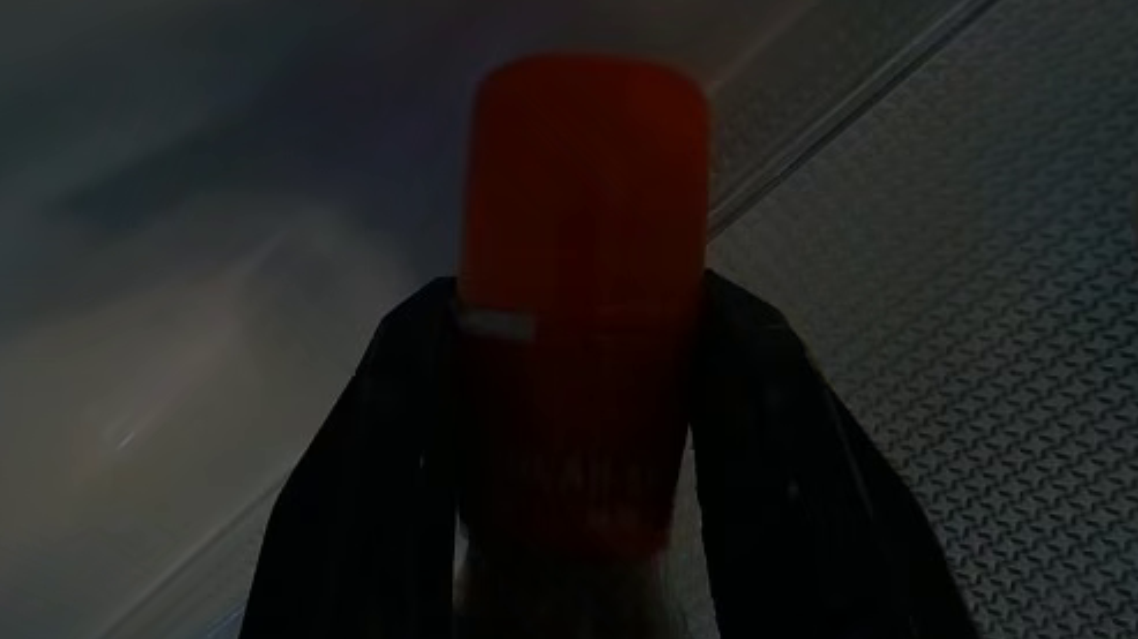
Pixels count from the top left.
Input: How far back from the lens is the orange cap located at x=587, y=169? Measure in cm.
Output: 8.9 cm
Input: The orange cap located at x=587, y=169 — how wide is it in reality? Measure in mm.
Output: 24 mm
